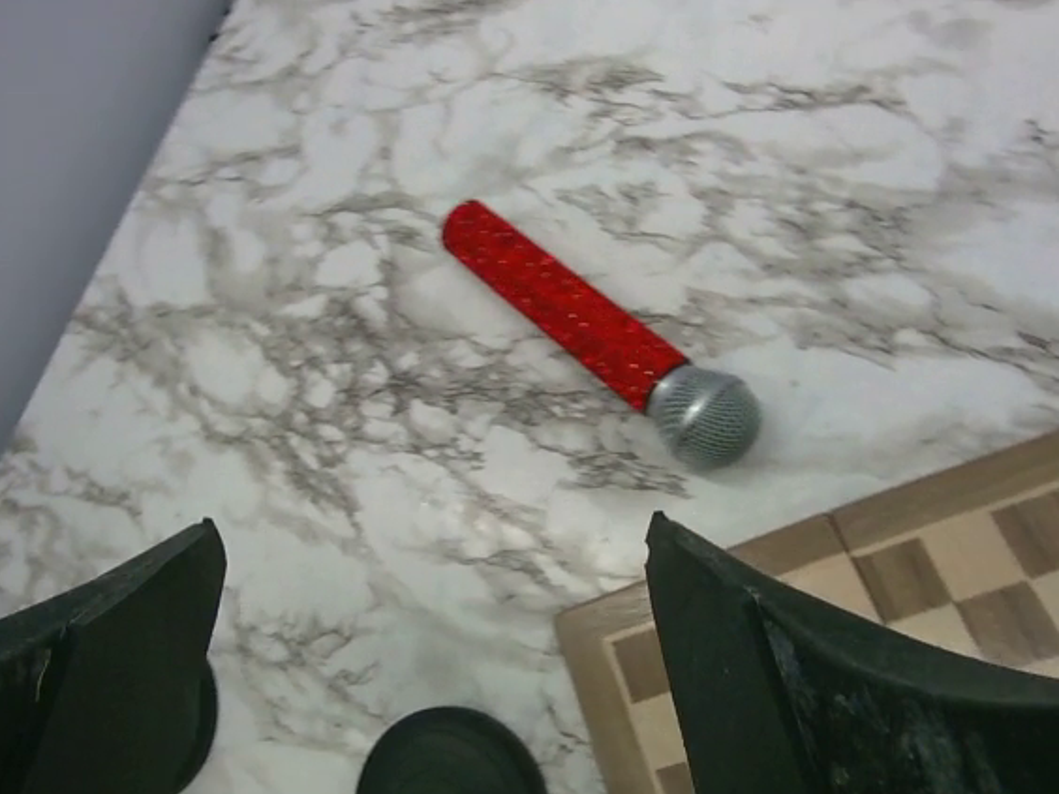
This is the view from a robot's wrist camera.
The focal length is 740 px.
Is the width of the red glittery tube at [590, 325] shorter than 0.66 inches? Answer yes or no.
Answer: no
As the camera sees it, how much left or right, up or down, and forward or back does the red microphone at [706, 412] need to travel to get to the red glittery tube at [590, 325]? Use inches.
Answer: 1.9 inches left; 2.0 inches up; 2.0 inches forward
